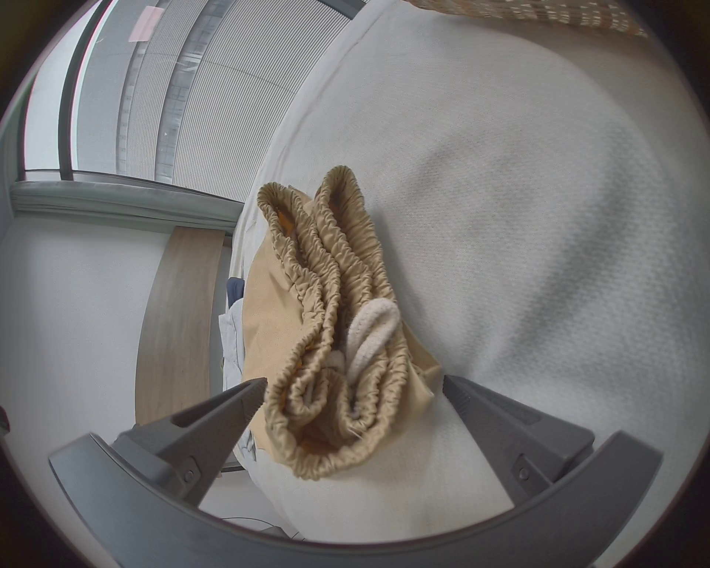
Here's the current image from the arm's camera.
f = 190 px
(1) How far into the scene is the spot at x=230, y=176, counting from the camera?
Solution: 101 centimeters
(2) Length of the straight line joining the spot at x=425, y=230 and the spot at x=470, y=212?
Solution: 2 centimeters
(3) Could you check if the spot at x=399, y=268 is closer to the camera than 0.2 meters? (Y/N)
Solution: Y
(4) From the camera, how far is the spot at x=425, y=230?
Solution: 9 centimeters
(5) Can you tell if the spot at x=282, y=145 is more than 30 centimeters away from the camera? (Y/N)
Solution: Y
